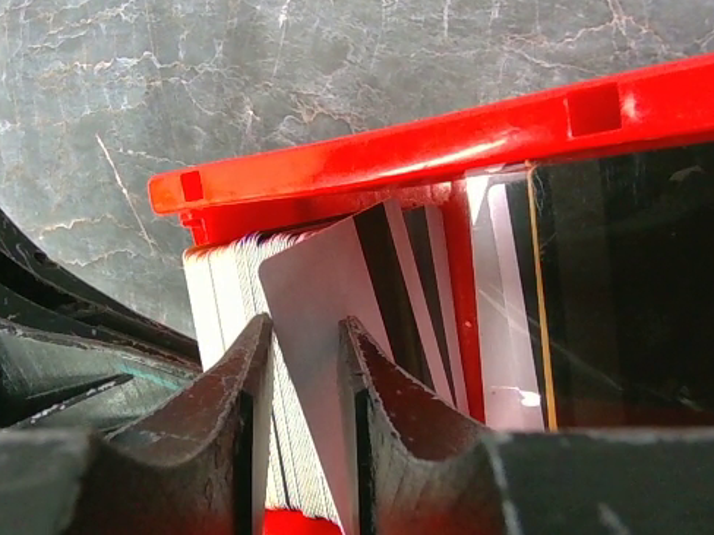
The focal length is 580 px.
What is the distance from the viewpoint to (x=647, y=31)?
150 millimetres

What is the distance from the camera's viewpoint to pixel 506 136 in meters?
0.11

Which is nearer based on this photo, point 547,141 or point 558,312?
point 547,141

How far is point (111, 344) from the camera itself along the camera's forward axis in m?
0.19

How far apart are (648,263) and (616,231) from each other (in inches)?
0.43

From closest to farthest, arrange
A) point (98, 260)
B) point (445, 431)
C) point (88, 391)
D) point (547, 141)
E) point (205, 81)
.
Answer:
point (445, 431), point (547, 141), point (88, 391), point (205, 81), point (98, 260)

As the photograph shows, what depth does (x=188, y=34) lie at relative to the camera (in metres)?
0.23

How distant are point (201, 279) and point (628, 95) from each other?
0.12 meters

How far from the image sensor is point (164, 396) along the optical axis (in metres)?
0.20

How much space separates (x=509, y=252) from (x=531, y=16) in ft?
0.22

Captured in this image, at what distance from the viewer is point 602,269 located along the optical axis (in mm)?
153

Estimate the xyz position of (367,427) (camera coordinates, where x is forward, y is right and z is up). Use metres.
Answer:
(0.088, 0.002, -0.024)

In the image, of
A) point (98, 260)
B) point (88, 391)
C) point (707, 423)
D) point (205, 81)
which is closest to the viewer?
point (707, 423)

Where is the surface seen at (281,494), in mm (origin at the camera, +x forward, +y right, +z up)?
(172, -23, -68)

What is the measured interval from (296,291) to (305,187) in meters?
0.02

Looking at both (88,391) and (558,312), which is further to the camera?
(88,391)

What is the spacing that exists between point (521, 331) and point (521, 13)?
0.09 meters

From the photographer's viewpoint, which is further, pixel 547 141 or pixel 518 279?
pixel 518 279

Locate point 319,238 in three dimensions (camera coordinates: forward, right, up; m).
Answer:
(0.138, -0.009, 0.007)

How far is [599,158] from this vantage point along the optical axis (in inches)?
5.75

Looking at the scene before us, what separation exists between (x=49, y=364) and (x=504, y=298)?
148 millimetres

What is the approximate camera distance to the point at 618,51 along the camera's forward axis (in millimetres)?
154

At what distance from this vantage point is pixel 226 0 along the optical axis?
0.22 metres
